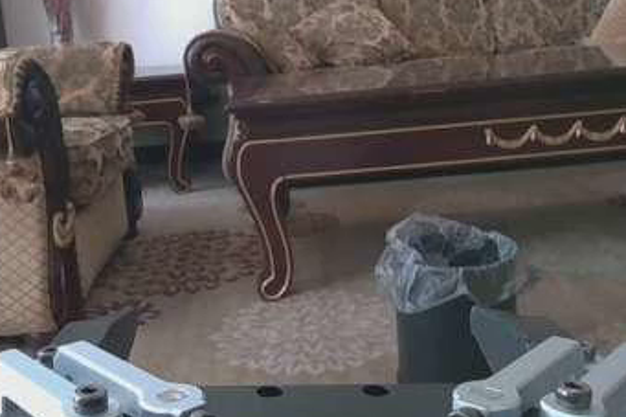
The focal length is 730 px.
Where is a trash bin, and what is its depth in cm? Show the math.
Location: (443, 280)
Edges: (390, 297), (514, 297)
Size in pixels = 514 - 390 = 124 px
Physical size ~ 20.7 cm
Depth = focal length * physical size / size in pixels = 730 * 20.7 / 124 = 121.9 cm
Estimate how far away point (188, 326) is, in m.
1.729
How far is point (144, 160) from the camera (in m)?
3.660
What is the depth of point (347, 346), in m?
1.545
